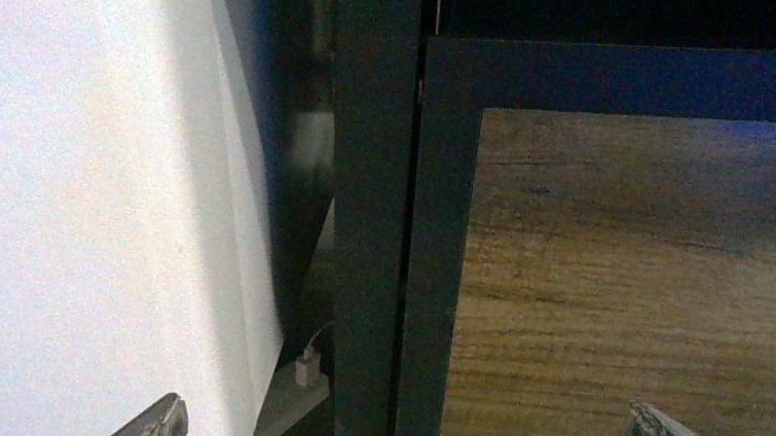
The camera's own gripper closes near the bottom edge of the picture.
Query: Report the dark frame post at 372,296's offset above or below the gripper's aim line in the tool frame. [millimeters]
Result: The up/down move of the end effector in its own frame that lines it up with the dark frame post at 372,296 is 84 mm down.
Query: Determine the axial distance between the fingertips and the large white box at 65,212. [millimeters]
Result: Approx. 153 mm.
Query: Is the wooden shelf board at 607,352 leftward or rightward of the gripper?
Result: From what I can see, right.
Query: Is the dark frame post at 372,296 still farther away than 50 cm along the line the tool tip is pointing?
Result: No.
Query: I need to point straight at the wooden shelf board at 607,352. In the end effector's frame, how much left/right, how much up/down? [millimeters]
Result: Move 147 mm to the right and 127 mm down.
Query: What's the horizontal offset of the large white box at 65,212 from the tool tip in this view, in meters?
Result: Estimate: 0.138 m to the left.
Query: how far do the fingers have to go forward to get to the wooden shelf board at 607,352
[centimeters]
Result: 19.9 cm in the pointing direction.
